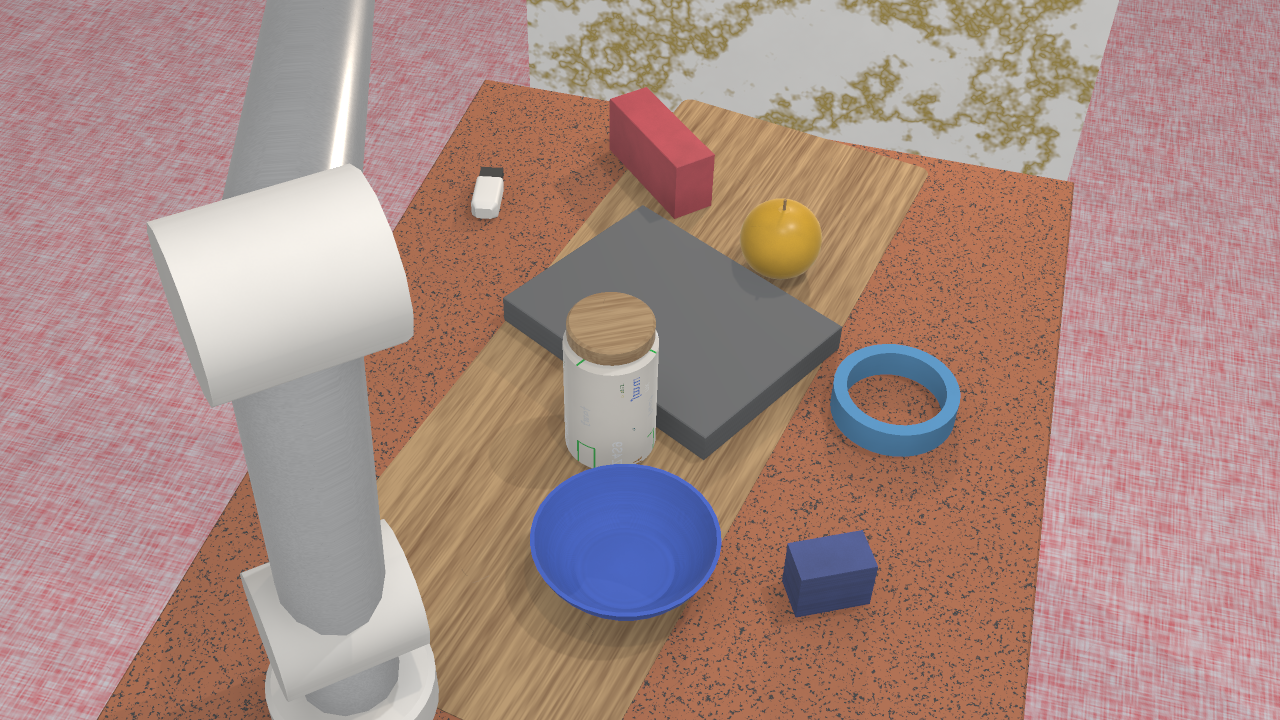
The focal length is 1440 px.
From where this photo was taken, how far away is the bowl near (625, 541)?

The distance between the lens and the bowl near (625, 541) is 3.3ft.

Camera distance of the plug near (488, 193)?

The plug near (488, 193) has a depth from the camera of 4.2ft.

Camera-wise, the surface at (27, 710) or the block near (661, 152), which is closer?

For the surface at (27, 710) versus the block near (661, 152), closer to the camera is the block near (661, 152).

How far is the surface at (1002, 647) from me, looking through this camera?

The distance between the camera and the surface at (1002, 647) comes out to 3.2ft.

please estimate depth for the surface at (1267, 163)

The distance between the camera and the surface at (1267, 163) comes out to 8.2ft.

